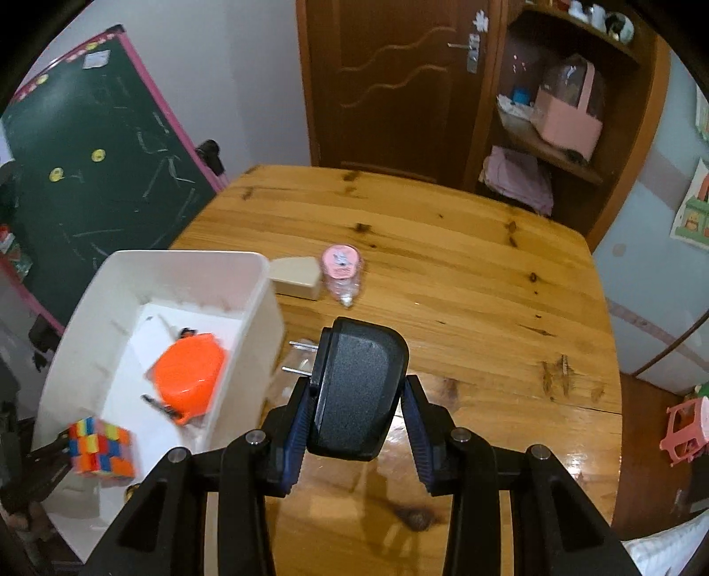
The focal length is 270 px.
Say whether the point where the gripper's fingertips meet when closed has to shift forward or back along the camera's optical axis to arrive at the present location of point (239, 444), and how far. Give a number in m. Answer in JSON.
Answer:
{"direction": "back", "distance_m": 0.060}

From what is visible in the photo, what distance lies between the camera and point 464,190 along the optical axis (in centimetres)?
122.1

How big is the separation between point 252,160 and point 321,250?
3.177 ft

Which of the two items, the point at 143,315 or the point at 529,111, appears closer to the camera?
the point at 143,315

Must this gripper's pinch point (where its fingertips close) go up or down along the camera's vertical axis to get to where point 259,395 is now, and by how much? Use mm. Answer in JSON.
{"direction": "down", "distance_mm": 31}

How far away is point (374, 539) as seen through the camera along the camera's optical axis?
162 millimetres

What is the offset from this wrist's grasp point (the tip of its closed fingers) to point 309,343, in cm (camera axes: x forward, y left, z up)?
(13.1, 4.8, 0.8)

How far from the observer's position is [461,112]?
2.980 feet

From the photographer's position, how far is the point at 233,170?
0.91 meters

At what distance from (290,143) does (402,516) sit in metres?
1.48

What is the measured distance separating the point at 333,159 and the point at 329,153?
4.3 cm

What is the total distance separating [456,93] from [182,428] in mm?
1370

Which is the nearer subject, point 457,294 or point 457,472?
point 457,472

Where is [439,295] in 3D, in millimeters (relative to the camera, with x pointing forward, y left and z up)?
(289, -89, 20)

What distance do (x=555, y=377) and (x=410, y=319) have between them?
0.568 ft

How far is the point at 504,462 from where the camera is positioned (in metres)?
0.07

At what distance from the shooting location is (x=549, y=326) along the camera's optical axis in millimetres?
263

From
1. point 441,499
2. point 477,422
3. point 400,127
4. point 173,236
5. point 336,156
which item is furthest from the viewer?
point 336,156

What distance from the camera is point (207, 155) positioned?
1.660 ft

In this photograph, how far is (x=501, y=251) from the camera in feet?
1.07

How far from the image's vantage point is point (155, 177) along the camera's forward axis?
0.42 meters

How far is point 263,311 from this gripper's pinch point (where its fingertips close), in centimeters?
10.7

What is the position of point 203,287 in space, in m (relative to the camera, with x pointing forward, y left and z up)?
(0.253, 0.162, 0.027)

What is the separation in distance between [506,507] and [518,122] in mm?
997

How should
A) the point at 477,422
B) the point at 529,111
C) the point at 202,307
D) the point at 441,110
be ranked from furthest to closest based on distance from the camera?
the point at 441,110 > the point at 529,111 > the point at 202,307 > the point at 477,422

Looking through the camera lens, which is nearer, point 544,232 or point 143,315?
point 143,315

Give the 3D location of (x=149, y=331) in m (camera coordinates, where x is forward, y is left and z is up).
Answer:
(0.232, 0.226, -0.019)
